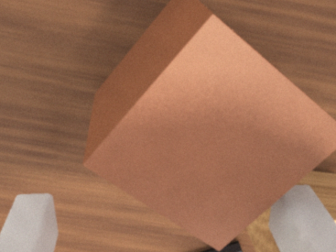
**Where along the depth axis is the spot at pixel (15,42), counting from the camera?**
12.4 centimetres

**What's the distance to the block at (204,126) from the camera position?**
9.3 centimetres

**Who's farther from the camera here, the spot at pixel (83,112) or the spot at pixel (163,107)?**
the spot at pixel (83,112)

